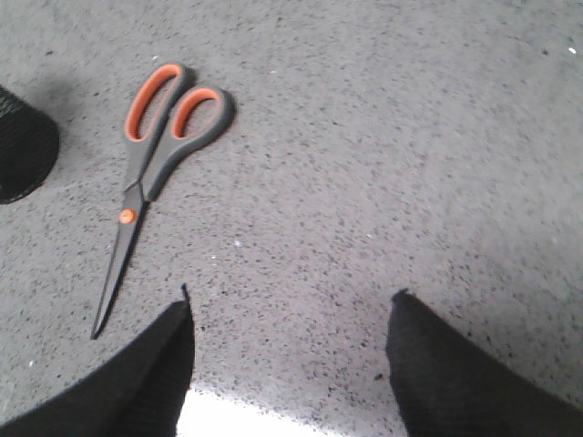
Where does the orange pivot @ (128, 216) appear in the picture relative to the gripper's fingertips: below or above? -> above
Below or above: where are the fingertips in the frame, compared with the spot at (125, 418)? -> above
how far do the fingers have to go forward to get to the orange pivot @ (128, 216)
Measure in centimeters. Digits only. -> 18.3
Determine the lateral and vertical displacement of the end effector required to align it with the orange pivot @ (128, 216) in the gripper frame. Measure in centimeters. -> left: 11.0, down: 3.9
